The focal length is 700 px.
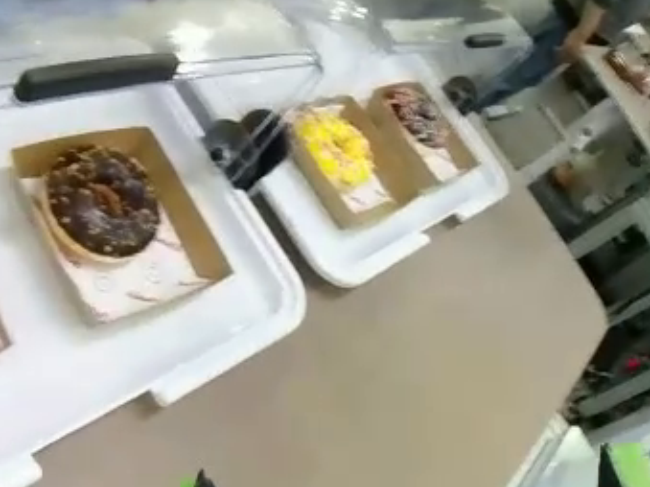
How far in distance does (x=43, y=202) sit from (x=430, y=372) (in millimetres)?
528

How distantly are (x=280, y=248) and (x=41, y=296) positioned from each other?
276mm

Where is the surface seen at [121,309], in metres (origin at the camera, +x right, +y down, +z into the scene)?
(-0.155, 0.049, 0.512)

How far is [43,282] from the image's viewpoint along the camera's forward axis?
1.568ft

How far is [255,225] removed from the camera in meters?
0.681

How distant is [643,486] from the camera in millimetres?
120

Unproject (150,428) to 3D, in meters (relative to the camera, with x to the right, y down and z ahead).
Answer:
(-0.131, 0.137, 0.496)

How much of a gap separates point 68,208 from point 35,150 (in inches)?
2.19

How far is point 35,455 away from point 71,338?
93mm

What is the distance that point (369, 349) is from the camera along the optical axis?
77.1cm

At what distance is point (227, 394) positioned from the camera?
577 millimetres

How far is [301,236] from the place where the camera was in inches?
28.99

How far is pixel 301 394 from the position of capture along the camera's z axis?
0.648 m

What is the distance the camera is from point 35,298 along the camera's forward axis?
46.7cm

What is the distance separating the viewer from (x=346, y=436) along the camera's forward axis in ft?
2.192

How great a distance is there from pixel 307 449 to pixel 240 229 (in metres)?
0.219

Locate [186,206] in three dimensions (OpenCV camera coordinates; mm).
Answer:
(-119, -33, 594)

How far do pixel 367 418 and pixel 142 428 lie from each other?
0.929 feet
